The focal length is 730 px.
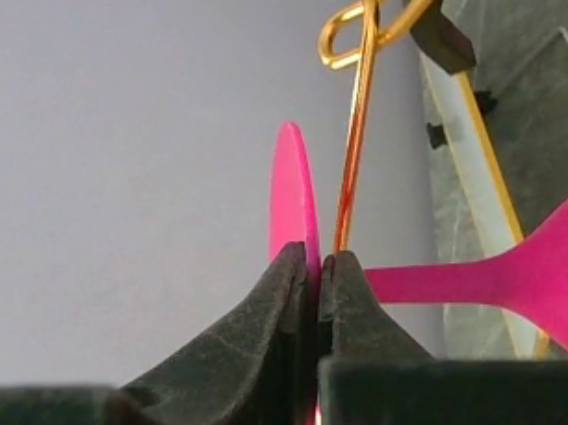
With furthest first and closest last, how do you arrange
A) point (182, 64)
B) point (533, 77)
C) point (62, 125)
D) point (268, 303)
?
point (182, 64), point (62, 125), point (533, 77), point (268, 303)

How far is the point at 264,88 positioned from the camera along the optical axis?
0.701 m

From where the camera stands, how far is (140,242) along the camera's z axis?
0.645 meters

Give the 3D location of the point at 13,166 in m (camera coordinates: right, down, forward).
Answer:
(-0.221, -0.039, 0.619)

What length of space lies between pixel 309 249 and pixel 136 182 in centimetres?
52.6

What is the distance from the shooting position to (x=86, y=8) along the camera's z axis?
25.76 inches

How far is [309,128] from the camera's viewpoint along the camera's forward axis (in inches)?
27.95

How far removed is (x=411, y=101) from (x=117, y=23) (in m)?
0.300

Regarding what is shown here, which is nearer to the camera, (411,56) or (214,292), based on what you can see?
(214,292)

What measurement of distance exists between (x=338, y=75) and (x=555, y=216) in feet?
1.876

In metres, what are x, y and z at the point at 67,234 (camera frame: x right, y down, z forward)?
(-0.179, 0.018, 0.627)

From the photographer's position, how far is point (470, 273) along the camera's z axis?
0.164 m

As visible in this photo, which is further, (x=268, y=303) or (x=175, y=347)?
(x=175, y=347)

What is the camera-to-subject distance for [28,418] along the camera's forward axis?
1.35 inches

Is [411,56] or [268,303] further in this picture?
[411,56]

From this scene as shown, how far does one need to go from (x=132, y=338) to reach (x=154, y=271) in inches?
2.30

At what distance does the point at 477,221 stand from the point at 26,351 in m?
0.373

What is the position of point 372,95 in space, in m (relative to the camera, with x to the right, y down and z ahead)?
(0.091, -0.120, 0.739)

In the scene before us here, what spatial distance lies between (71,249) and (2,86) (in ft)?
0.484

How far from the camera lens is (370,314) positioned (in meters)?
0.105

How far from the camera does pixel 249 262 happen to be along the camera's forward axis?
0.673 meters

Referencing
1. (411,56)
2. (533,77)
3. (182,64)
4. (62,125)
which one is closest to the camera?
(533,77)

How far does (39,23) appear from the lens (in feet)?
2.100
